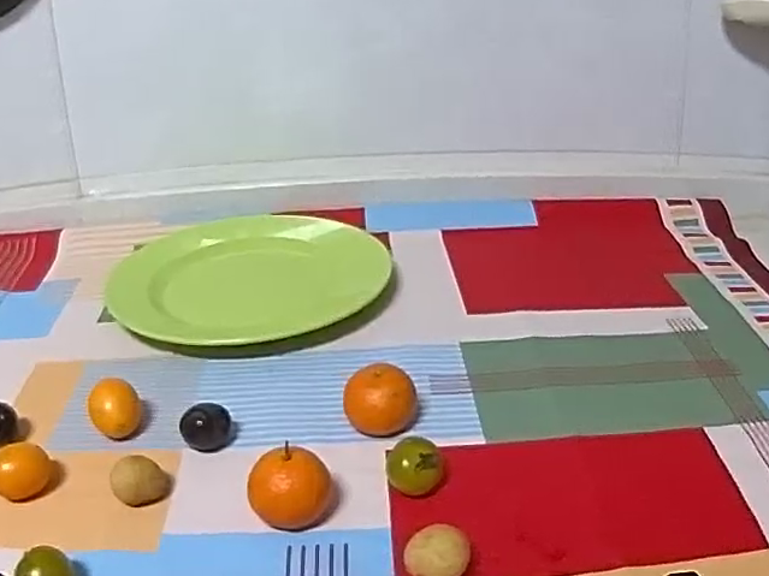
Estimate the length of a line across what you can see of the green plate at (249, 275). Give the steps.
Physical size ≈ 22.4 cm
Edges: (104, 300), (395, 265)
Apparent size = sqrt((395 - 104)^2 + (300 - 265)^2) = 293 px
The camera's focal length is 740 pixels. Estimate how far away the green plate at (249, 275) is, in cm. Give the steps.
Distance from the camera = focal length * physical size / apparent size = 740 * 22.4 / 293 = 56.6 cm
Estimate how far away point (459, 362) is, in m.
0.48
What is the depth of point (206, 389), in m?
0.47
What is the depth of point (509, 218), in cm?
66.1
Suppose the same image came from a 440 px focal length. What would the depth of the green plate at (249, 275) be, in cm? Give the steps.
Distance from the camera = focal length * physical size / apparent size = 440 * 22.4 / 293 = 33.6 cm
